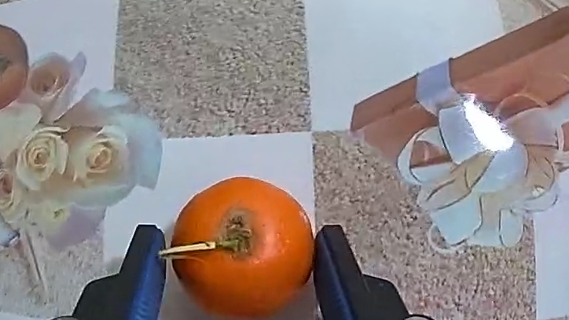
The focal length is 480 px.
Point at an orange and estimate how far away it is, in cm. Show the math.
Pixel: (260, 226)
Edge pixels: (242, 178), (242, 318)
Span in the image = 318 − 178 = 140 px
Real span ≈ 3.4 cm
Distance = focal length × real span ÷ span in the image = 480 × 3.4 ÷ 140 = 11.7 cm
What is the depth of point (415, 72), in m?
0.138
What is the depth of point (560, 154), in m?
0.121
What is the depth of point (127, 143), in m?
0.152
